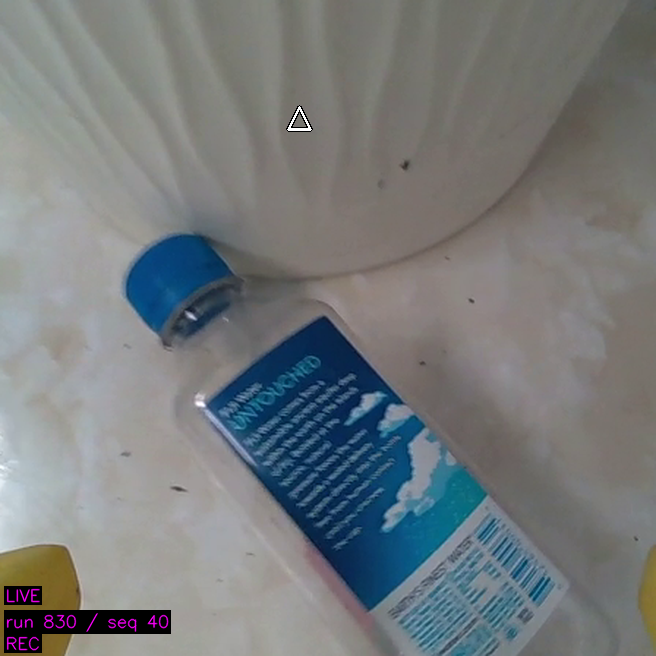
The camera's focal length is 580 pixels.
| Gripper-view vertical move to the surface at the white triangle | up |
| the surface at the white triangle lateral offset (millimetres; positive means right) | -13 |
